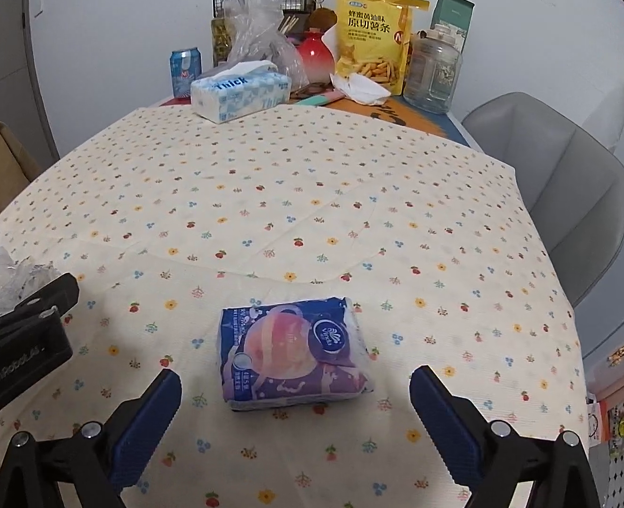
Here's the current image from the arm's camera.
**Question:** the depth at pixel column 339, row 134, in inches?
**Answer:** 15.0

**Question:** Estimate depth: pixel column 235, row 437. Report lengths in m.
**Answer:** 0.117

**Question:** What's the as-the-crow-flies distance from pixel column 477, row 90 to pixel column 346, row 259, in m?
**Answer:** 0.870

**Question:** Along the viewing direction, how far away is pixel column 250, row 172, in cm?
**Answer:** 28.3

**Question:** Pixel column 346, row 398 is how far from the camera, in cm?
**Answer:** 12.4

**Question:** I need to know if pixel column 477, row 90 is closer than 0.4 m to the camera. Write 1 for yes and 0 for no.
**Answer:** 0

